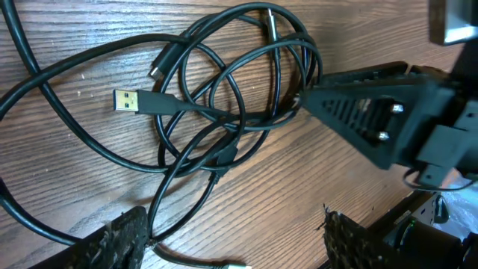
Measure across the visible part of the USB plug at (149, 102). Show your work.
Real span ≈ 7.4 cm
Edges: (113, 99), (218, 109)
Span in pixels = √((218 − 113)² + (109 − 99)²) = 105 px
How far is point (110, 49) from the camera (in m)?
0.144
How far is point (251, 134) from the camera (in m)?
0.224
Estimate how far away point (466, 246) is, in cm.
30.3
